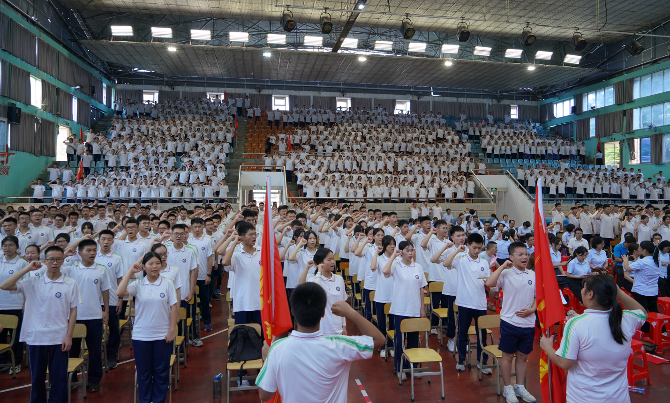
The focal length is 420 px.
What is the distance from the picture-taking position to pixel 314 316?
2.29 meters

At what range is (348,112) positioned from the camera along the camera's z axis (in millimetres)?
26406

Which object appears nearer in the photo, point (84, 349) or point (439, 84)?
point (84, 349)

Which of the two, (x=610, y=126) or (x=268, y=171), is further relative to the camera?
(x=610, y=126)

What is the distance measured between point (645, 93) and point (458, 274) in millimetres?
24456

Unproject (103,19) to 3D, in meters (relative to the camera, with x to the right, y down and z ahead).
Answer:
(-11.26, -8.83, 20.20)

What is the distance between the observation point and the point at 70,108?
68.5 feet

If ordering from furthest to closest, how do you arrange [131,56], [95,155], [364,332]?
[131,56] > [95,155] > [364,332]

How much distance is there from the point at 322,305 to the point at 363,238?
4504 millimetres

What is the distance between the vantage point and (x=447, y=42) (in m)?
23.0

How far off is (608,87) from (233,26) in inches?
892

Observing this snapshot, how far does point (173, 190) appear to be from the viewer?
16234 mm

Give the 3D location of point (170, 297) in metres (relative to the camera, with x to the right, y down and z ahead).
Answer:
(-1.71, 1.01, 4.34)

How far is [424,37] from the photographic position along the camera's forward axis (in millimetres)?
22891

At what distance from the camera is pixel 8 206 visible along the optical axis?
10320 millimetres

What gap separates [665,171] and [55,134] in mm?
30687

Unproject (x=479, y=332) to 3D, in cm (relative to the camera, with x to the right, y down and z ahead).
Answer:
(185, 168, 532)

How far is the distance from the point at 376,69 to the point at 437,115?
6712 mm

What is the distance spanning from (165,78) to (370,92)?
14214 millimetres

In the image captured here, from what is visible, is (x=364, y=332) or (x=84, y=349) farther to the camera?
(x=84, y=349)

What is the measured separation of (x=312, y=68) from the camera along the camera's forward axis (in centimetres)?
2455

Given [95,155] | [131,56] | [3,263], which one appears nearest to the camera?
[3,263]

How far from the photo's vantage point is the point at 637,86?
23.5 metres
